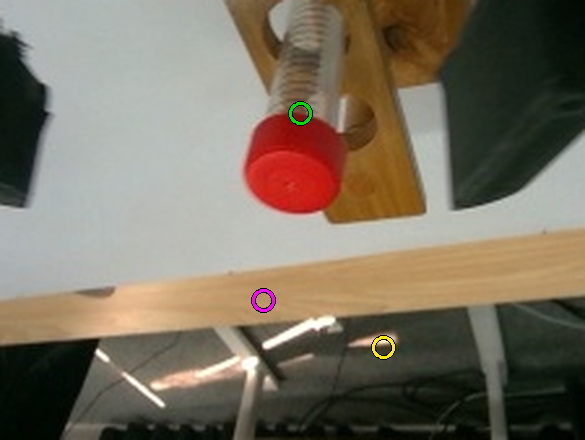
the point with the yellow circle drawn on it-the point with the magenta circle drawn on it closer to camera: The point with the magenta circle drawn on it.
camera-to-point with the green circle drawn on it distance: 117 mm.
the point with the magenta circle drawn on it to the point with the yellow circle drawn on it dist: 1320 mm.
